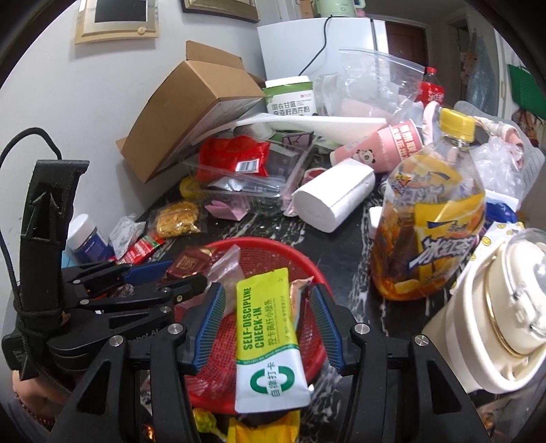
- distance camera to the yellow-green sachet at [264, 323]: 15.4 cm
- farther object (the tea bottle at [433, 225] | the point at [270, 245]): the point at [270, 245]
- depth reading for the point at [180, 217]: 34.8 cm
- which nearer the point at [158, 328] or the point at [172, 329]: the point at [172, 329]
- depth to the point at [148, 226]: 35.9 cm
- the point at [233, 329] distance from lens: 21.4 cm
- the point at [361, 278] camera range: 23.7 cm
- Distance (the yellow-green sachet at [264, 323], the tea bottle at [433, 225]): 14.9 cm
